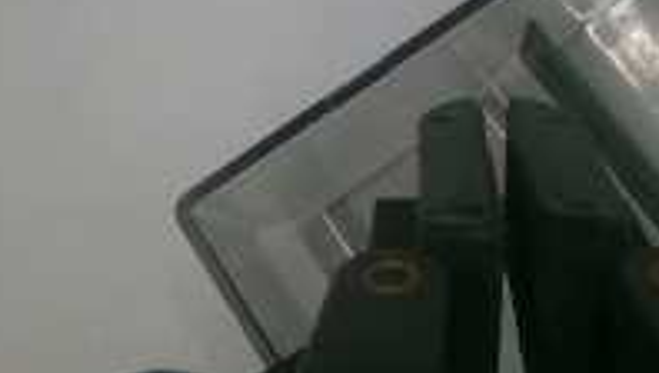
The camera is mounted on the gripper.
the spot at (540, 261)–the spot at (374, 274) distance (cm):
1.7
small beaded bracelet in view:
NO.
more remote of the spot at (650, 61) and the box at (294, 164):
spot at (650, 61)
